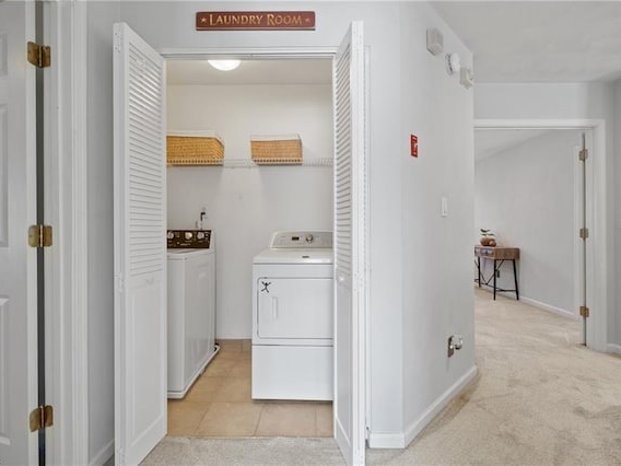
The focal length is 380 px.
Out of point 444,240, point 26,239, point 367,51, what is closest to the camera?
point 26,239

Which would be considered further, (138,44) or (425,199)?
(425,199)

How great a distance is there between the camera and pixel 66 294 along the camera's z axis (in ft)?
5.32

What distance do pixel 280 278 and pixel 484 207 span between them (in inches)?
223

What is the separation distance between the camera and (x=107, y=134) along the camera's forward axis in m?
1.89

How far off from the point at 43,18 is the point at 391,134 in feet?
5.38

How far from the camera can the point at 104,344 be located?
1.86 metres

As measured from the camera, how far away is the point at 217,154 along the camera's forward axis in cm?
328

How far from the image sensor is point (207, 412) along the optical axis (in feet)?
7.68

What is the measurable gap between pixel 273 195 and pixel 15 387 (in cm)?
230

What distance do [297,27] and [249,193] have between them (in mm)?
1713

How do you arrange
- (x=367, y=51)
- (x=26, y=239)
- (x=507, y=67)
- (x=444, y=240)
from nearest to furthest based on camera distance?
(x=26, y=239) < (x=367, y=51) < (x=444, y=240) < (x=507, y=67)

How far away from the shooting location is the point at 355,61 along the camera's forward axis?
1.64 metres

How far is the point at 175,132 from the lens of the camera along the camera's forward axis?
125 inches

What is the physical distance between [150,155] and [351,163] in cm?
102

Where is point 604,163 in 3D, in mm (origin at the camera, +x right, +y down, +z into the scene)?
(2600, -615, 3382)

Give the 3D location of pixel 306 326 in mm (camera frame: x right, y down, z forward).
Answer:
(-24, 595, 2440)

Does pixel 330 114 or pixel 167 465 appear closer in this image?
pixel 167 465

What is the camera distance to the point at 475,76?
3205mm

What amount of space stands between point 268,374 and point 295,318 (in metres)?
0.40

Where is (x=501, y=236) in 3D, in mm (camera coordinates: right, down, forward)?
(3203, 65, 6419)

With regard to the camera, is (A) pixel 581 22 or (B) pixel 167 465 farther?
(A) pixel 581 22

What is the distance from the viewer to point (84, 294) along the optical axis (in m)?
1.67
